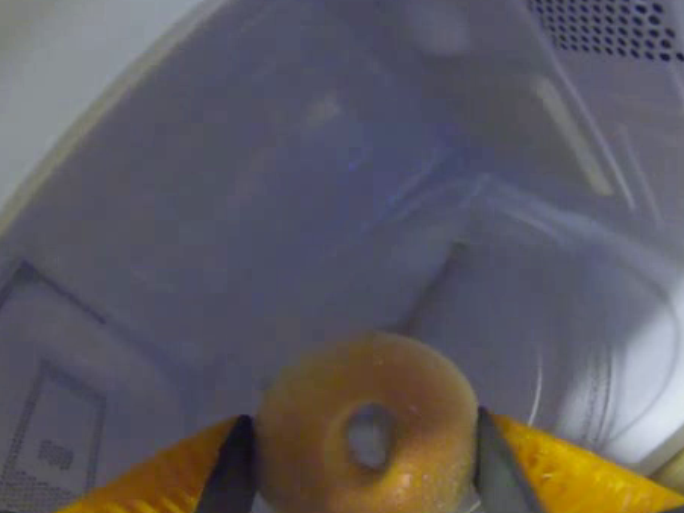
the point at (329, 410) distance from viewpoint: 0.121 m.
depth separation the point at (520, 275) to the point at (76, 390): 0.053 m.
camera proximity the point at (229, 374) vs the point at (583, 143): The point at (583, 143).
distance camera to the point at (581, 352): 0.167 m.
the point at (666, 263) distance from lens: 0.165 m.
